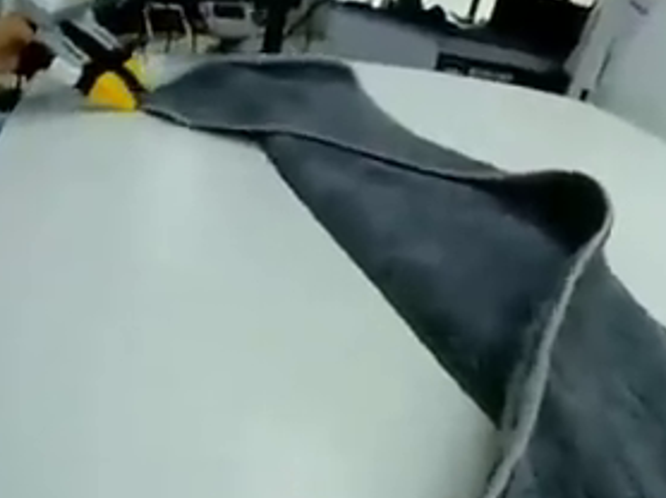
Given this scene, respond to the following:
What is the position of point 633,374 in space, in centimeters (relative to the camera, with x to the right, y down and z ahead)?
(13.7, 5.7, 19.9)

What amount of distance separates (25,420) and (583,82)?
2798 mm

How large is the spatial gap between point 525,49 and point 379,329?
2.84m

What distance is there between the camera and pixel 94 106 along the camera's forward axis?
1.485 feet

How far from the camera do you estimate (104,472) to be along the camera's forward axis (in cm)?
13.6

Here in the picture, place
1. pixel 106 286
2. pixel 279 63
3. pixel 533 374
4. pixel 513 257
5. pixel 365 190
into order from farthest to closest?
1. pixel 279 63
2. pixel 365 190
3. pixel 513 257
4. pixel 106 286
5. pixel 533 374

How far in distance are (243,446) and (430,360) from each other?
87 mm

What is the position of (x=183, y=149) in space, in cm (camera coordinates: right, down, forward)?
(-11.6, -7.6, 37.0)

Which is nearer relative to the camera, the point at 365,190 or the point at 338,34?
the point at 365,190

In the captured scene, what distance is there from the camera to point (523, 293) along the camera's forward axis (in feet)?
0.80

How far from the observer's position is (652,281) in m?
0.30

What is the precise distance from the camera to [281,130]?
39.7cm

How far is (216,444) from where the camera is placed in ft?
0.50

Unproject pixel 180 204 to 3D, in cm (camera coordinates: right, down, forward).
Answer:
(-9.1, -2.7, 29.3)

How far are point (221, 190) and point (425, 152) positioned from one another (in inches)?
6.65

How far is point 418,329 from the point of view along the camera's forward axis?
222 mm

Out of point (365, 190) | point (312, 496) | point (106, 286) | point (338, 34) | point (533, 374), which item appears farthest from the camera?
point (338, 34)

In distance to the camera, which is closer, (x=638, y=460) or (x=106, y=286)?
(x=638, y=460)

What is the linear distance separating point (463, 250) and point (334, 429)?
14.4 centimetres

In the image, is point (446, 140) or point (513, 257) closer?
point (513, 257)

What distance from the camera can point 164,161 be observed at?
1.141 feet

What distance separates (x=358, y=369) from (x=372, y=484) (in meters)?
0.05

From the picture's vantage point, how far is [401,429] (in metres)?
0.17
